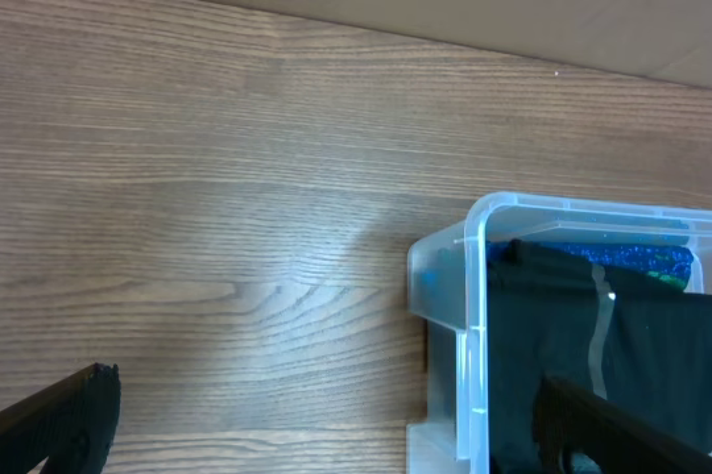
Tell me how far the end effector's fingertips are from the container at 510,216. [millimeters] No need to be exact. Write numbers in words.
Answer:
Two hundred fifty millimetres
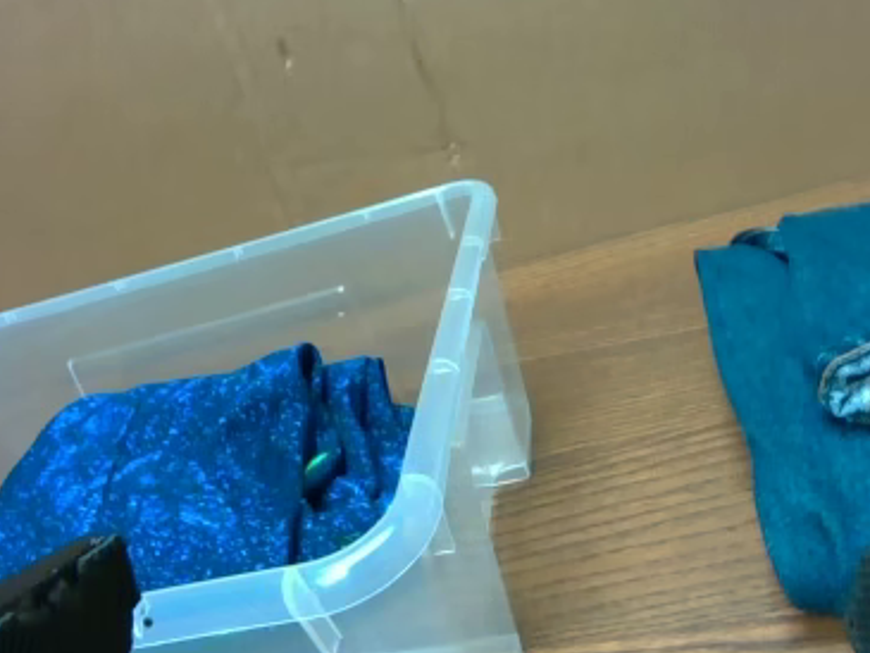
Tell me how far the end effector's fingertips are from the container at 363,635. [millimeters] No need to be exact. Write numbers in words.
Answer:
One hundred seventeen millimetres
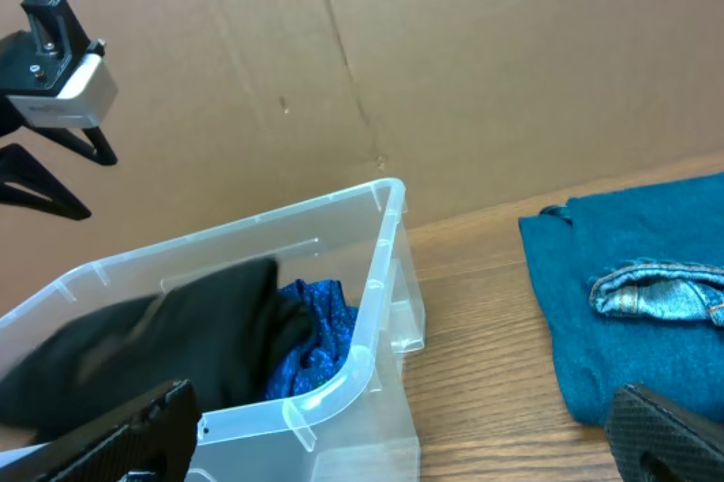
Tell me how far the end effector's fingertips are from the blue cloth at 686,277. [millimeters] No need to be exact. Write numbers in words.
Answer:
Two hundred fifty-five millimetres
